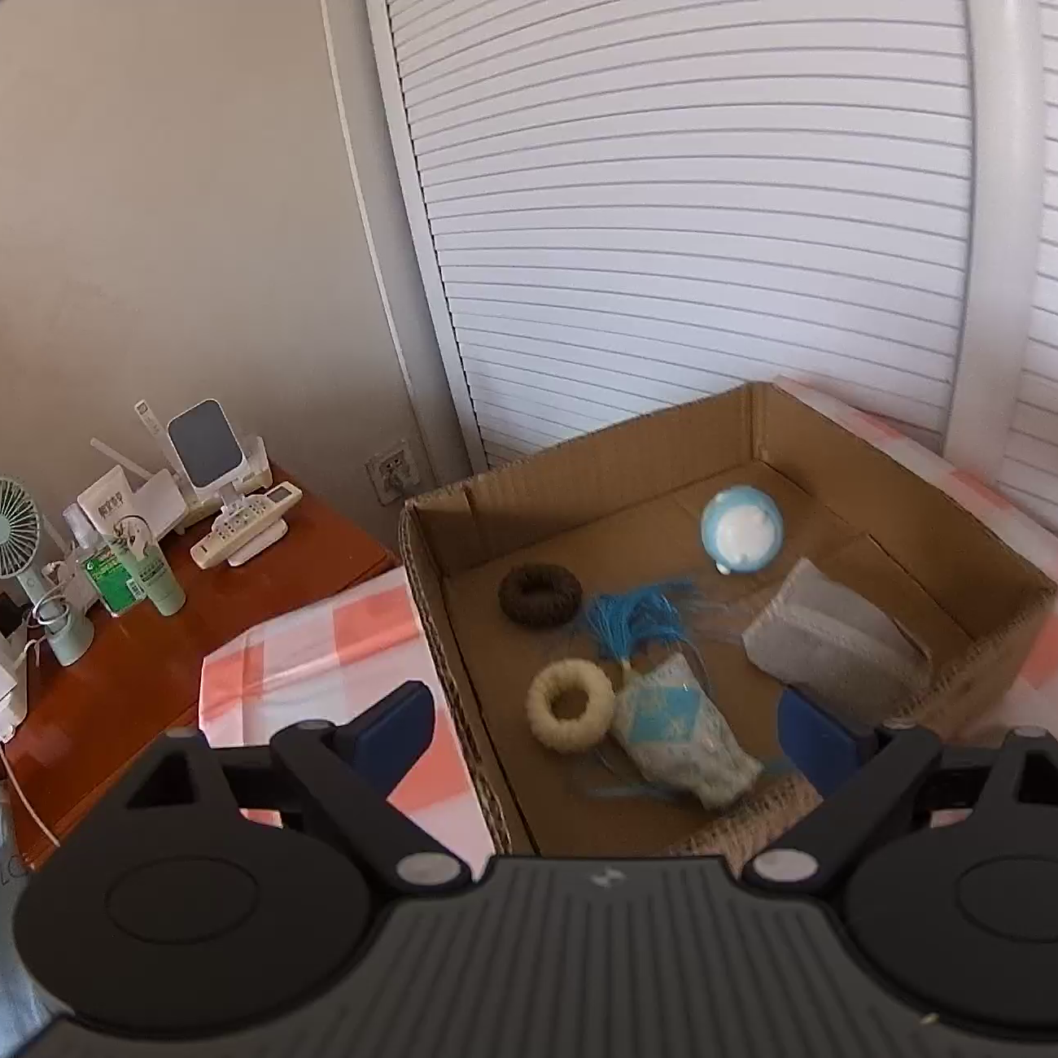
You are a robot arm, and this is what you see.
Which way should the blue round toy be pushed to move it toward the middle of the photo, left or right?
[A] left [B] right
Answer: A
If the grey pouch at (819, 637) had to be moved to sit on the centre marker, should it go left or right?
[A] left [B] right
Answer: A
